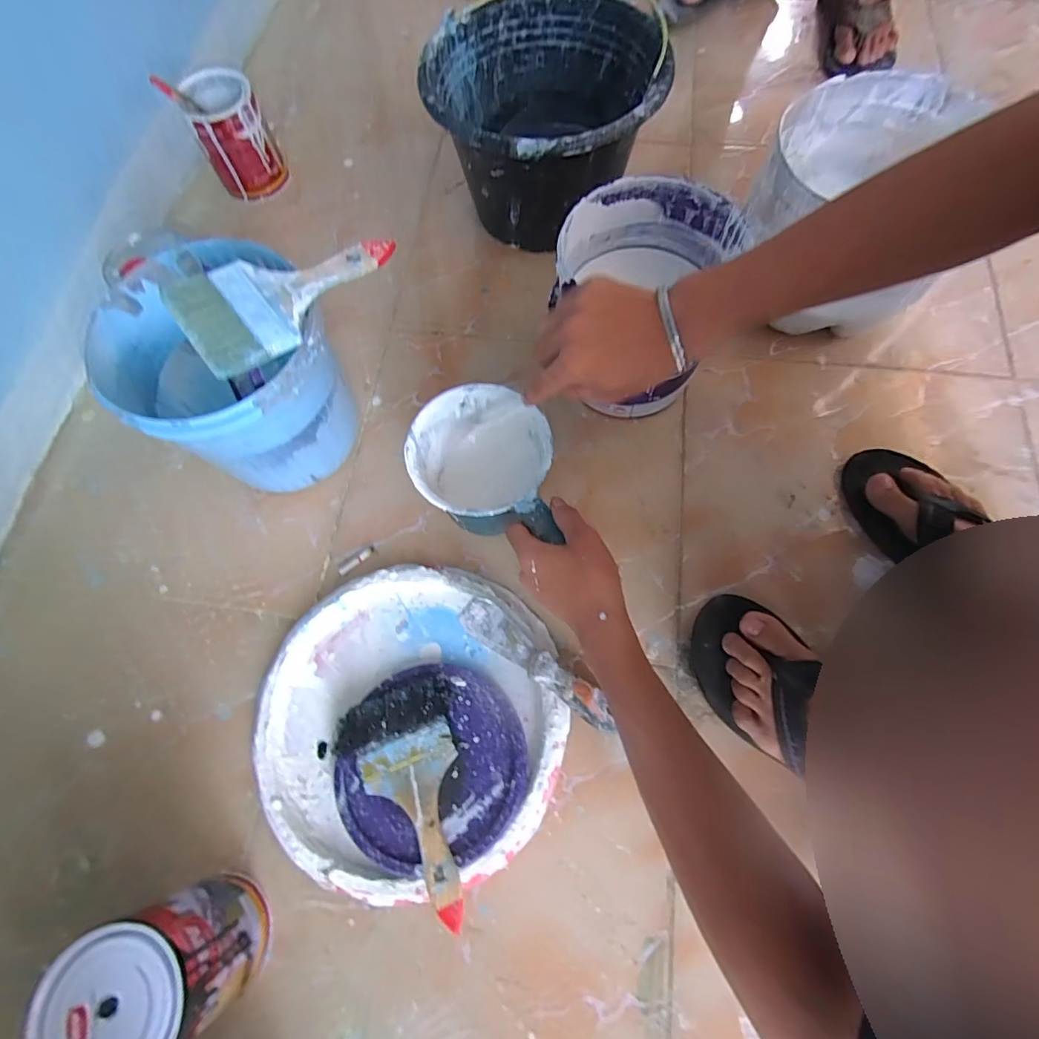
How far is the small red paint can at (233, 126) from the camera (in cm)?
76.1
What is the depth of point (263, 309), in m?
0.429
